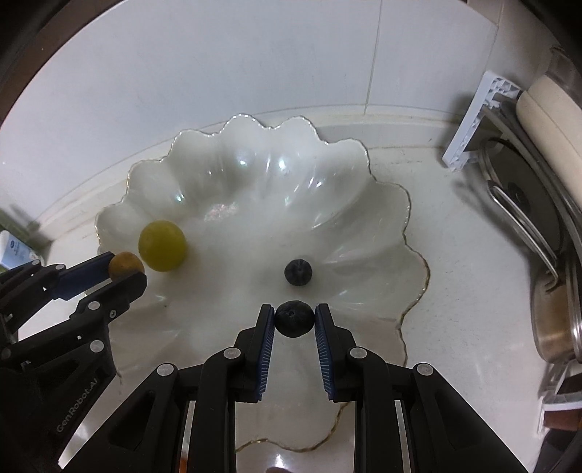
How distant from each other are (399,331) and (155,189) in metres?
0.251

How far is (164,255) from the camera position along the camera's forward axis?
6.85 inches

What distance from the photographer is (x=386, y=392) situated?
2.15 inches

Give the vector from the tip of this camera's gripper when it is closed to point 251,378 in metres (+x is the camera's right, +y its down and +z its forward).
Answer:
(-0.016, 0.009, -0.059)

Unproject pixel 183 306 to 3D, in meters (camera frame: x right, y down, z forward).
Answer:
(-0.101, 0.051, 0.183)

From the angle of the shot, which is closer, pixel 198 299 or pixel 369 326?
pixel 369 326

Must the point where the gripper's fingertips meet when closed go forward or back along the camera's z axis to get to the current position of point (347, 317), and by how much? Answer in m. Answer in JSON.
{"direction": "forward", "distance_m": 0.029}

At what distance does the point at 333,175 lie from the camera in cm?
19.1

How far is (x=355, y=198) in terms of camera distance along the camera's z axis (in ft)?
0.592

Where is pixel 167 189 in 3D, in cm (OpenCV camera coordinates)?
(-13.5, -6.5, 20.5)

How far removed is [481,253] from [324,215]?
0.654 feet

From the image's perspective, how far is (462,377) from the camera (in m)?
0.148

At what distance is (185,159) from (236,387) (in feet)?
0.716

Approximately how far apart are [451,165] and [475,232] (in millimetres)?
100

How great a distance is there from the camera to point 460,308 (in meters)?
0.178

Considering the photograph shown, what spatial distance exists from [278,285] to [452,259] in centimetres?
18.6

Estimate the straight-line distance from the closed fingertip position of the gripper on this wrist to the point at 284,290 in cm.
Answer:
5.8

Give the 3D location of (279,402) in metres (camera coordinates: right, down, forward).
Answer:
(-0.010, 0.105, 0.129)

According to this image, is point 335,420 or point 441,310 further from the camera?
point 441,310

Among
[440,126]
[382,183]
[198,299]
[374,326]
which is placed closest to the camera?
[374,326]

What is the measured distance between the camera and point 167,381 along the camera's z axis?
5.8 centimetres

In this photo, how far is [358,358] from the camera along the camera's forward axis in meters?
0.073

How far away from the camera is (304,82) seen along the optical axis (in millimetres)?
184

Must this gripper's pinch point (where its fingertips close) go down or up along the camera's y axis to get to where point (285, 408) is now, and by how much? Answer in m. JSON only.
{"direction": "down", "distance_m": 0.068}

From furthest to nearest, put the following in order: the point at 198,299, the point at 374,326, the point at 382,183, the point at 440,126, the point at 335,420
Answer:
the point at 440,126 → the point at 198,299 → the point at 382,183 → the point at 374,326 → the point at 335,420

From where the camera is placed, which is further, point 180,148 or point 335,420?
point 180,148

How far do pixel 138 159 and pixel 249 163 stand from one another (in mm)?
148
